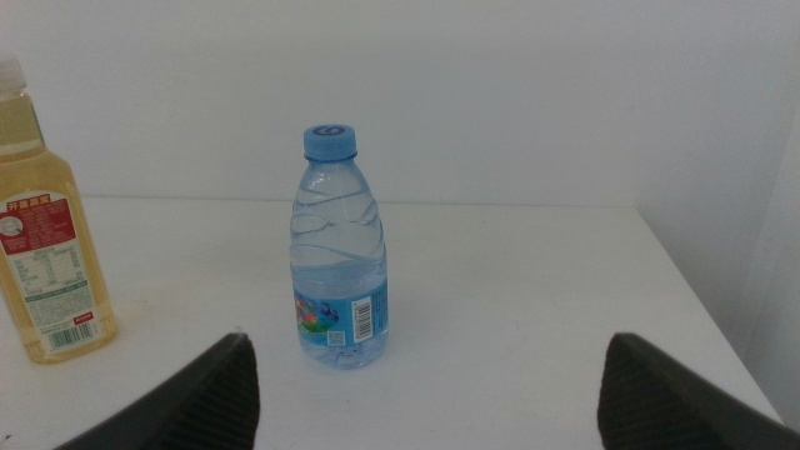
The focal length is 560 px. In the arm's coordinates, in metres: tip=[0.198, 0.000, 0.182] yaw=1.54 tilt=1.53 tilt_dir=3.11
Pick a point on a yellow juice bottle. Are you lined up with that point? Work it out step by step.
Yellow juice bottle: at (51, 275)
Where the gripper would land if it went straight down: below the image
Error right in the image ≈ -0.239 m
Error up in the image ≈ 0.236 m
Image right, in the arm's axes = (cos(yaw), sin(yaw)) = (cos(1.54), sin(1.54)) = (0.031, 1.000)
Image up, in the arm's axes = (-sin(yaw), cos(yaw)) = (-1.000, 0.031)
Move = error right * image right + error up * image up = -0.239 * (0.031, 1.000) + 0.236 * (-1.000, 0.031) = (-0.243, -0.232) m
New position = tip + move = (0.198, 0.000) + (-0.243, -0.232) = (-0.045, -0.232) m
Distance to move = sqrt((-0.243)^2 + (-0.232)^2) = 0.336 m
Lined up (within 0.02 m)? 0.336 >= 0.02, so no
